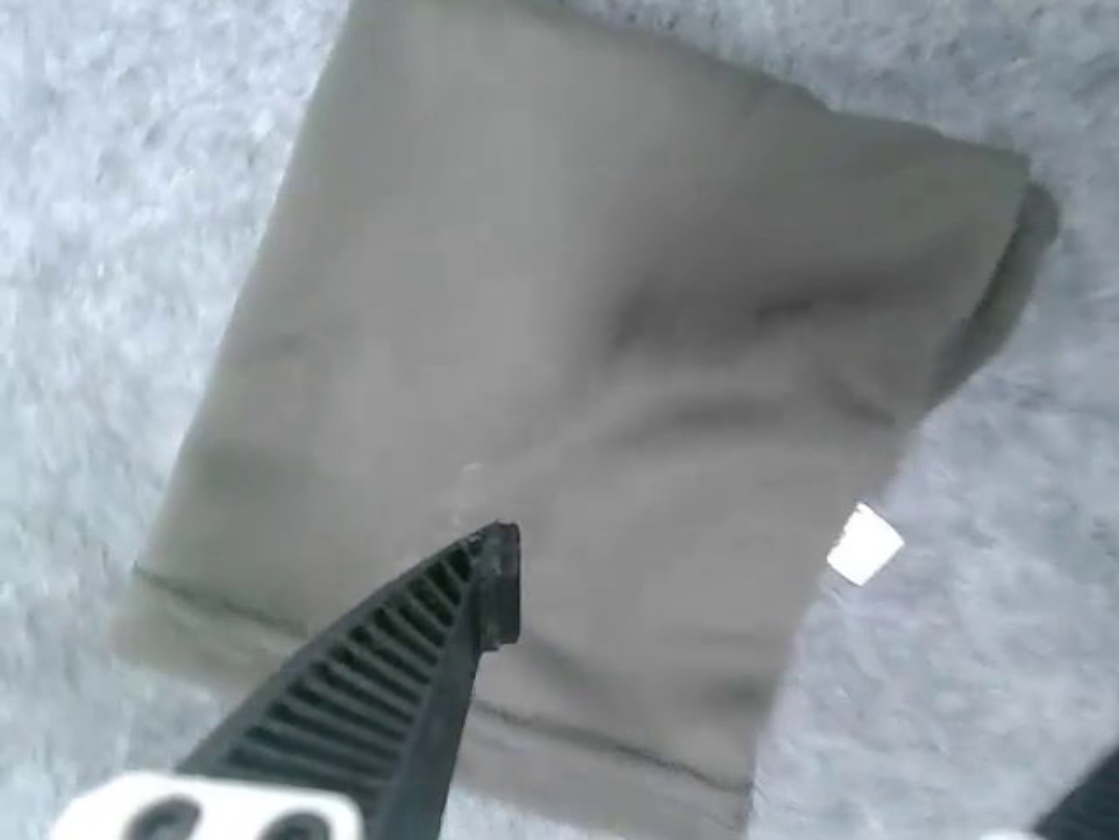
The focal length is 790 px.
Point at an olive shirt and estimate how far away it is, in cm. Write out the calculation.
Position in the image: (577, 333)
Edge pixels: (248, 283), (848, 510)
Size in the image = sqrt((848 - 248)^2 + (510 - 283)^2) = 642 px
Real size ≈ 15.9 cm
Distance = focal length * real size / size in the image = 790 * 15.9 / 642 = 19.6 cm
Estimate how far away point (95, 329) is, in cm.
21.6
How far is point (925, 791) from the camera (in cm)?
18.5
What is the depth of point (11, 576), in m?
0.235
